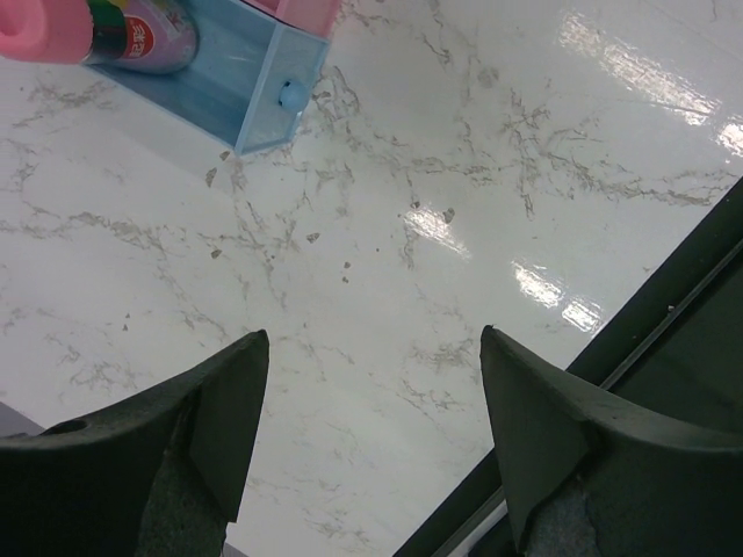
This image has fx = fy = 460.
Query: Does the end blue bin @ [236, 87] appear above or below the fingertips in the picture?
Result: Above
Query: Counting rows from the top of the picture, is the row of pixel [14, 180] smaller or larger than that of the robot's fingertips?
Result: Smaller
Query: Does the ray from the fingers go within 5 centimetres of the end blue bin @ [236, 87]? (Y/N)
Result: N
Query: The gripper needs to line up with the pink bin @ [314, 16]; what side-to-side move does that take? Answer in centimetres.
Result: Left by 3.6 centimetres
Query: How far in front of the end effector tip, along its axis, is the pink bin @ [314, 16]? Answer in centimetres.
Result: 21.0 centimetres
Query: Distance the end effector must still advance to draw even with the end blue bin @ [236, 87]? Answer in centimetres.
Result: 22.9 centimetres
